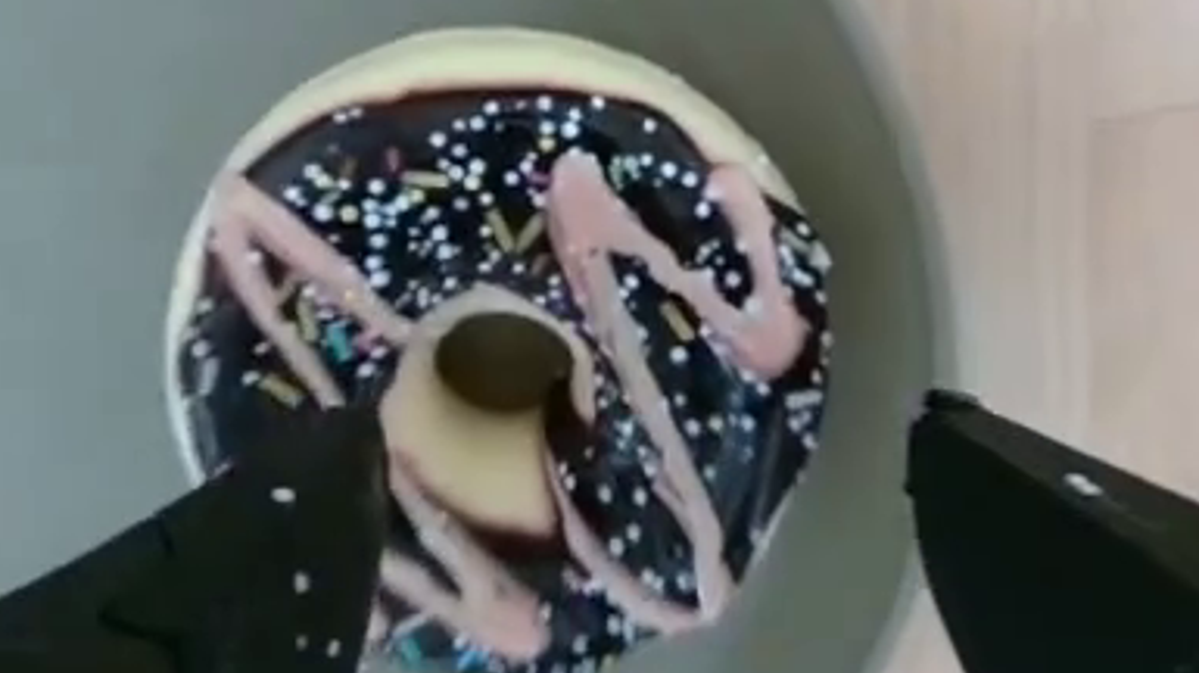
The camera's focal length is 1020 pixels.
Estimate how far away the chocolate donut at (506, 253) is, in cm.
11.4
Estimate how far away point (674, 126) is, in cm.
10.3
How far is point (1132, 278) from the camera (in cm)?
13.9
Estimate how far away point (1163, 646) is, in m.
0.068
